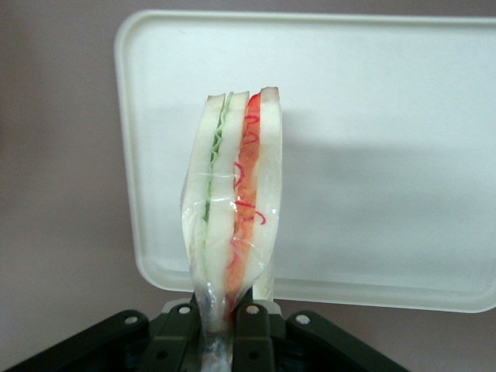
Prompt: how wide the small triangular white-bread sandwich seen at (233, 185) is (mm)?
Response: 45 mm

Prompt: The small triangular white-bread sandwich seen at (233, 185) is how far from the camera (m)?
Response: 0.140 m

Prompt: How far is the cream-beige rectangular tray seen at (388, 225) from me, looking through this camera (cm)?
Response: 29.1 cm

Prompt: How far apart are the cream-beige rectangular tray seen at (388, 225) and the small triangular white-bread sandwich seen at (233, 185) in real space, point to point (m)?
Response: 0.210 m

